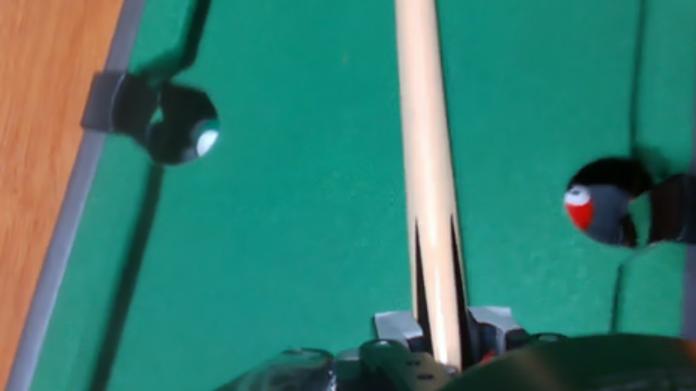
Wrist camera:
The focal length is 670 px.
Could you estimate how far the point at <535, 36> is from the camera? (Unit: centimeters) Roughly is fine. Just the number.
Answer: 28
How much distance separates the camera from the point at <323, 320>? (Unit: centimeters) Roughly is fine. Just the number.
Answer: 25
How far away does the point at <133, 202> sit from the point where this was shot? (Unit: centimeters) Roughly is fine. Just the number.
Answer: 25
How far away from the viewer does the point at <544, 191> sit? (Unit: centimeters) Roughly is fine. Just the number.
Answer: 26
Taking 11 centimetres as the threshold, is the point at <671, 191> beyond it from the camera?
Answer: yes
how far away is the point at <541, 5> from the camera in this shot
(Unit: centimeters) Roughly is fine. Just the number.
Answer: 28
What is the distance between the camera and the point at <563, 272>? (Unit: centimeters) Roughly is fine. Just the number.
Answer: 25
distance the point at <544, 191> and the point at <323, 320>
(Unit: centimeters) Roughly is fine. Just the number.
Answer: 10
